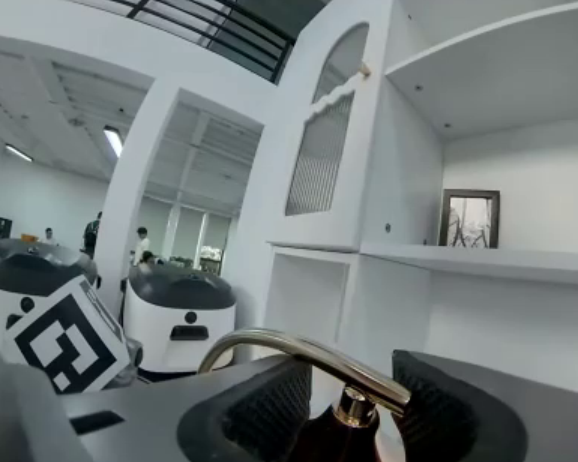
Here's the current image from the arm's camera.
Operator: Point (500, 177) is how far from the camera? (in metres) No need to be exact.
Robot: 0.31 metres from the camera.
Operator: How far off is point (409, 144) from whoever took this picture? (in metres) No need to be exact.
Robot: About 0.36 metres.
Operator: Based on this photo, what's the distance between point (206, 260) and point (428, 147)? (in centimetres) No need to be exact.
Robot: About 510 centimetres.
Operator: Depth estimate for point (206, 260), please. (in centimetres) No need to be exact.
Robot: Roughly 499 centimetres.
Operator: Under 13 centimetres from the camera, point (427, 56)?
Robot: no
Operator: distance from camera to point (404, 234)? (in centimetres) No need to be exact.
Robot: Close to 35 centimetres.
